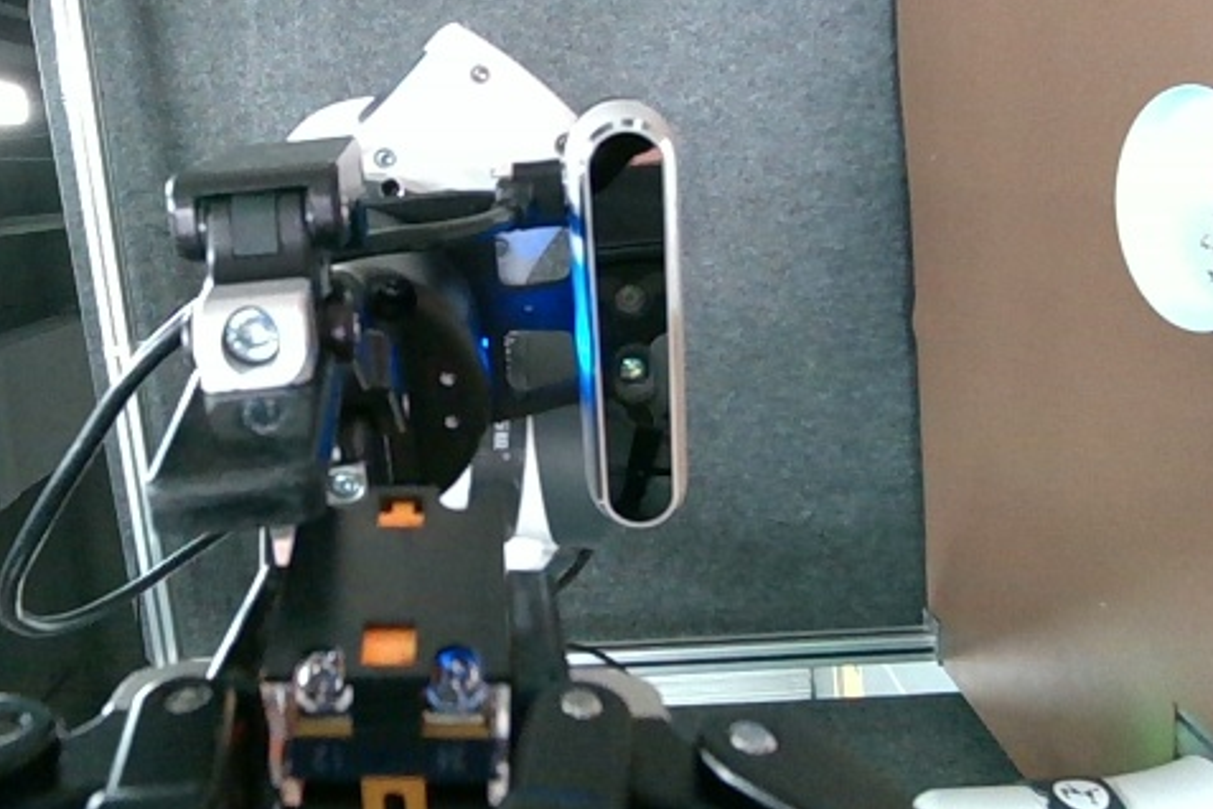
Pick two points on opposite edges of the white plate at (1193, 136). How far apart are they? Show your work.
True span: about 18.3 cm
Edges: (1199, 85), (1199, 331)
Span in pixels = 331 - 85 = 246 px
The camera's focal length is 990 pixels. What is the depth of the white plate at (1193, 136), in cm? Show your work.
Depth = focal length * true span / span in pixels = 990 * 18.3 / 246 = 73.6 cm
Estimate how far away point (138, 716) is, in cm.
11.3
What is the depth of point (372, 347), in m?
0.234
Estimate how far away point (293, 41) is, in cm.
153.6
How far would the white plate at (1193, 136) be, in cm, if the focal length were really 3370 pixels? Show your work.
Depth = focal length * true span / span in pixels = 3370 * 18.3 / 246 = 250.7 cm
